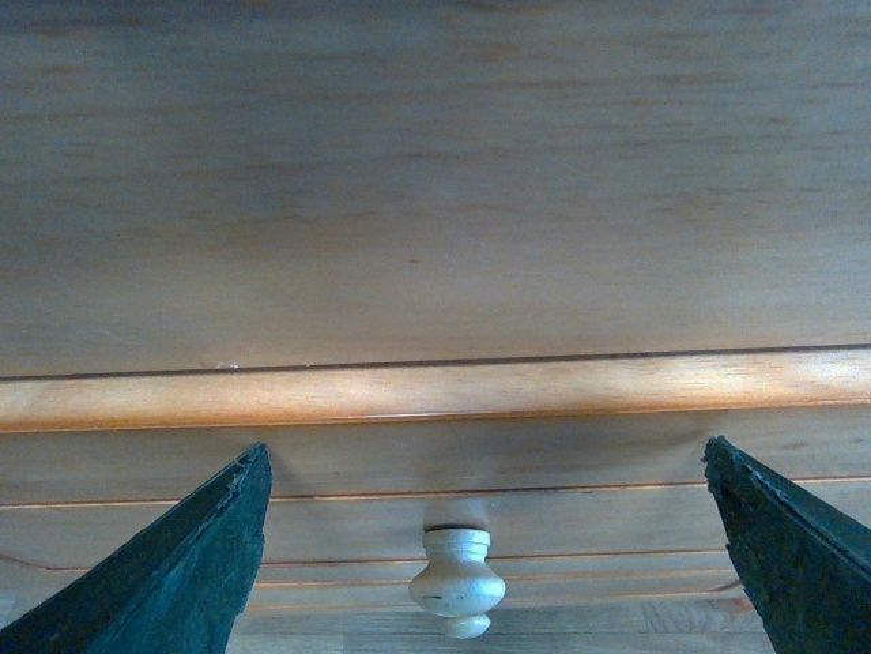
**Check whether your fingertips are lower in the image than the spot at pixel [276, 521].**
no

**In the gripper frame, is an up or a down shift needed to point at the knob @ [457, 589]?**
down

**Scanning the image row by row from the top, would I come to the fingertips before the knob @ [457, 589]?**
yes

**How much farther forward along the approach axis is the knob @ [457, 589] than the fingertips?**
0.008 m

